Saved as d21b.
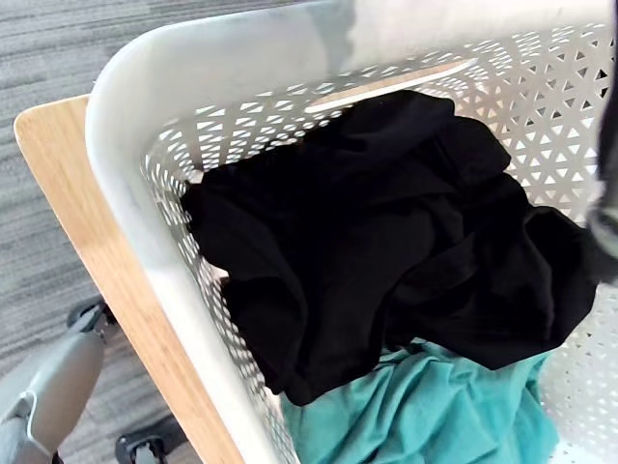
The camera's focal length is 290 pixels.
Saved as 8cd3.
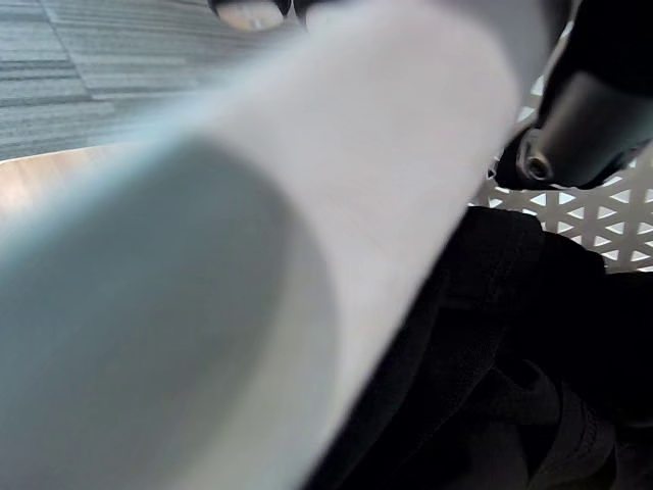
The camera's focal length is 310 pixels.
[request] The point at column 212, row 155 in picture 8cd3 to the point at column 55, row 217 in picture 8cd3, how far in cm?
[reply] About 1.7 cm.
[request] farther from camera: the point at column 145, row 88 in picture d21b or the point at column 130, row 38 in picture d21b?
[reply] The point at column 130, row 38 in picture d21b is further.
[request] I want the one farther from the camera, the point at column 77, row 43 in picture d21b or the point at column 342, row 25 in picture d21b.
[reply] It would be the point at column 77, row 43 in picture d21b.
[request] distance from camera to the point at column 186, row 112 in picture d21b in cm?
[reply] I'd estimate 8.1 cm.
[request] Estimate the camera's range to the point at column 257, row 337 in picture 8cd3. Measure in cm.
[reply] The depth is 3.9 cm.
